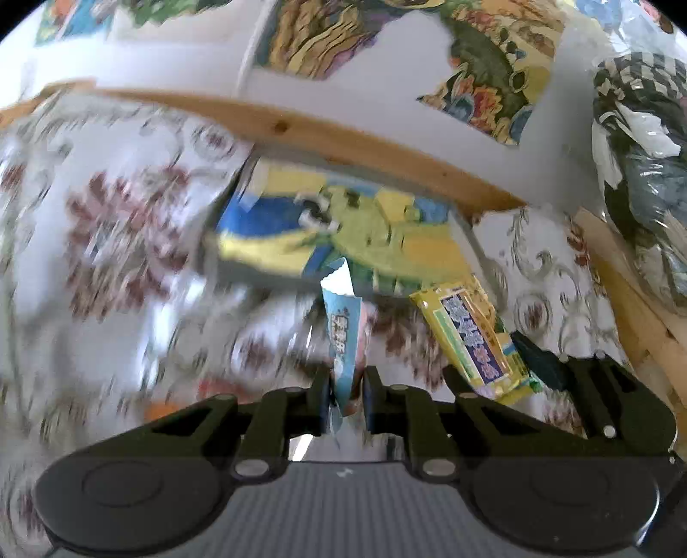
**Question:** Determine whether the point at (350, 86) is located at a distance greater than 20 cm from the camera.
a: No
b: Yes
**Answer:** b

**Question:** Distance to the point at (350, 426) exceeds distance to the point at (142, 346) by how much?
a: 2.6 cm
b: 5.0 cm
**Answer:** b

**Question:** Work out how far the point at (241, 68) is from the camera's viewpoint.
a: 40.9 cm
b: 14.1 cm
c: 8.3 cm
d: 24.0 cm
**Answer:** a

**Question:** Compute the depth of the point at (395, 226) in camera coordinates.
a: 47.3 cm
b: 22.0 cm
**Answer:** a

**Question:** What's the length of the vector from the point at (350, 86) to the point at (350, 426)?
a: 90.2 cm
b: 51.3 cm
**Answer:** b

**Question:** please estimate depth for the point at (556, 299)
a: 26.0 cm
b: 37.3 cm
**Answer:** b

